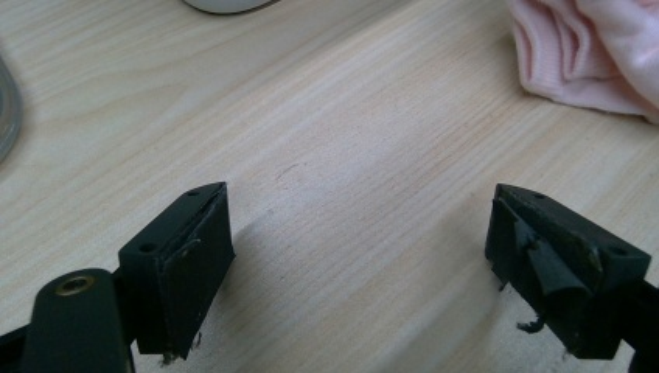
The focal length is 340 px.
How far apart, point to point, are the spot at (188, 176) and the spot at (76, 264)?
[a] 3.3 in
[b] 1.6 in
b
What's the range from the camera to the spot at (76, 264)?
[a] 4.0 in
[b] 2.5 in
a
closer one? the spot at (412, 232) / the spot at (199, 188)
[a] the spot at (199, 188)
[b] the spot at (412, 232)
a
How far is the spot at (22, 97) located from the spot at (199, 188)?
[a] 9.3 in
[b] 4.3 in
b
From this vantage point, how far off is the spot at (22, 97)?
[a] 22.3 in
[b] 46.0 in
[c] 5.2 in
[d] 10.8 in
c
